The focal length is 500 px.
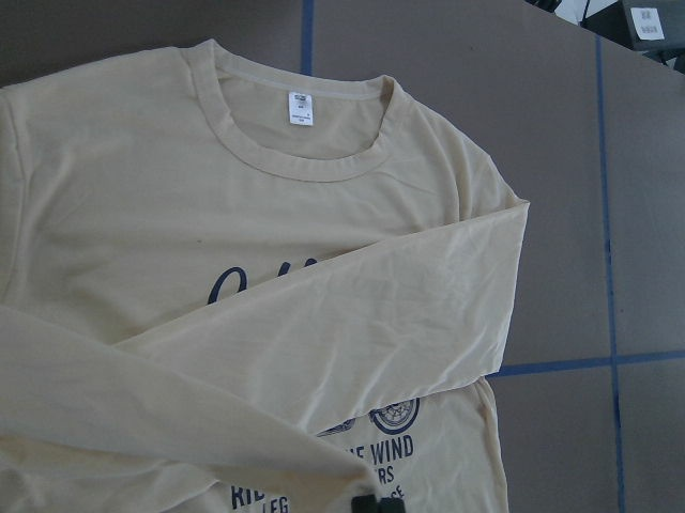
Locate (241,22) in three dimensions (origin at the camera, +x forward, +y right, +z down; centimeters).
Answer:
(37.9, -7.8, -18.1)

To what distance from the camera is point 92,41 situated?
1.063 feet

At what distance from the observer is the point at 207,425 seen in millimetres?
213

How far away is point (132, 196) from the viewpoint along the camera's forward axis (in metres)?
0.326

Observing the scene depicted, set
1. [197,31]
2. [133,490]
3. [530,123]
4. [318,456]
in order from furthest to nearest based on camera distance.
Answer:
[530,123] > [197,31] > [133,490] > [318,456]

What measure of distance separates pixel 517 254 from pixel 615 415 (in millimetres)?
242

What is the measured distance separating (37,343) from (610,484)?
0.578 meters

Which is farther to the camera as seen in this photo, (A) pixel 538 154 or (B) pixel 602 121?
(B) pixel 602 121

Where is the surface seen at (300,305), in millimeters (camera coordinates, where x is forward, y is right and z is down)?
(372, -32, 34)

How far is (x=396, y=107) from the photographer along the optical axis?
0.440 m

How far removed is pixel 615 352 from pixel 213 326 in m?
0.474

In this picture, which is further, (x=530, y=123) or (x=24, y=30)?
(x=530, y=123)

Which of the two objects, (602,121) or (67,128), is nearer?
(67,128)

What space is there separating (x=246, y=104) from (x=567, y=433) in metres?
0.453

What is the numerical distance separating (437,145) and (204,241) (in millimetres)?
235

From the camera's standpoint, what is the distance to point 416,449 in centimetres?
41.9

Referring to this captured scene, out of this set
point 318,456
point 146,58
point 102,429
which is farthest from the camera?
point 146,58

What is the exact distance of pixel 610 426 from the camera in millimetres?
557

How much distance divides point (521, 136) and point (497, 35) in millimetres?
110

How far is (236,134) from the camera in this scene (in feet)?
1.203

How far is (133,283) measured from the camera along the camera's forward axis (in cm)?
32.0

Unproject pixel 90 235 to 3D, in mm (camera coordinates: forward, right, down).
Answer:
(311, -158, -15)

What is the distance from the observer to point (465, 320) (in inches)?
17.47
